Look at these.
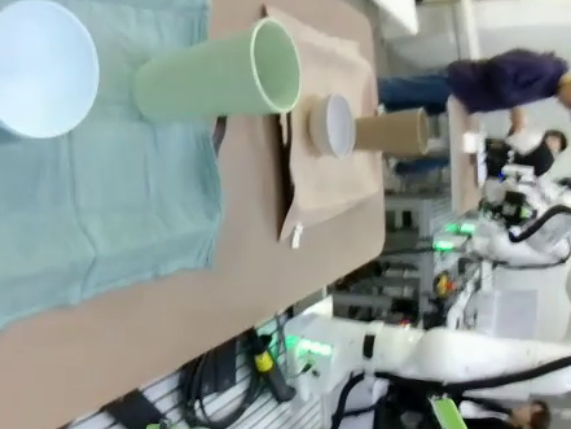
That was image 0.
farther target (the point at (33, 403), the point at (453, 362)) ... The point at (453, 362)
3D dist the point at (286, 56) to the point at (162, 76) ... 12 centimetres
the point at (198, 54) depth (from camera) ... 39 centimetres
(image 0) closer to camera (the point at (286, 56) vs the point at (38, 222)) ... The point at (38, 222)
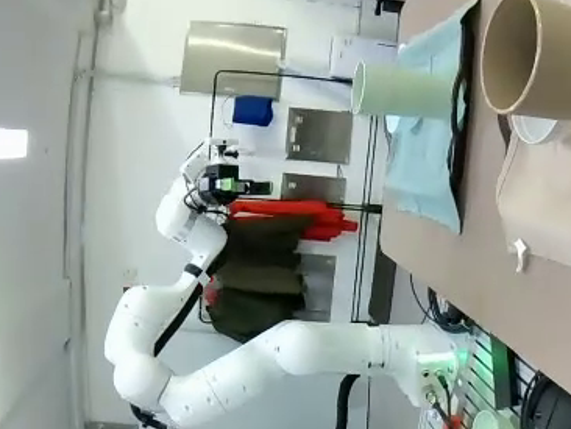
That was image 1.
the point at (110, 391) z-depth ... 468 centimetres
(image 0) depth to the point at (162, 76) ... 42 centimetres
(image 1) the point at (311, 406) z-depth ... 454 centimetres
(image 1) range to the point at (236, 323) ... 458 centimetres
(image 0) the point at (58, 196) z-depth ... 38 centimetres
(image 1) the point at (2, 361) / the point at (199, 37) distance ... 269 centimetres
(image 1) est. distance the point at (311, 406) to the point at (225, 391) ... 372 centimetres
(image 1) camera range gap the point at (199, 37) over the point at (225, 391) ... 314 centimetres
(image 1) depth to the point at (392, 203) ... 123 centimetres
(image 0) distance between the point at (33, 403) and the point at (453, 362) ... 86 centimetres
